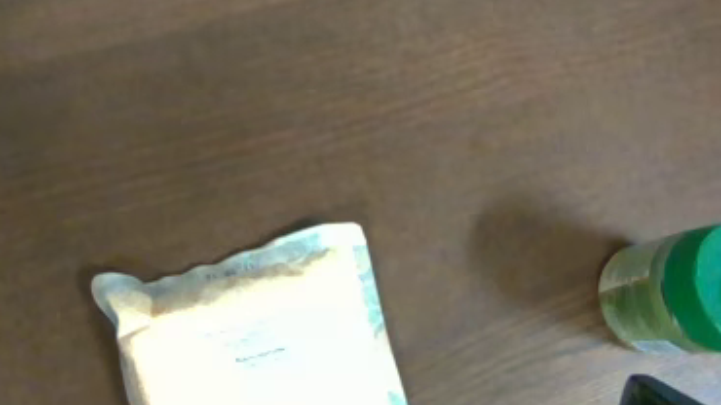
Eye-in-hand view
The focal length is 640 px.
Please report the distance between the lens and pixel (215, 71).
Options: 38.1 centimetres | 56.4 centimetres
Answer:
38.1 centimetres
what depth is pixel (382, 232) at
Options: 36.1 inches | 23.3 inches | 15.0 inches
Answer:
15.0 inches
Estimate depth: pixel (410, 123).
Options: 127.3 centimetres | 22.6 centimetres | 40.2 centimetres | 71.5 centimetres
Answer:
40.2 centimetres
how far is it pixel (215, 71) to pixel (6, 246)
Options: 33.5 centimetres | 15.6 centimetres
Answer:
15.6 centimetres
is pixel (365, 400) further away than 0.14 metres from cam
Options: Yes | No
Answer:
Yes
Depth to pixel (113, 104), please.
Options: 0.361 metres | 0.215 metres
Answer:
0.361 metres
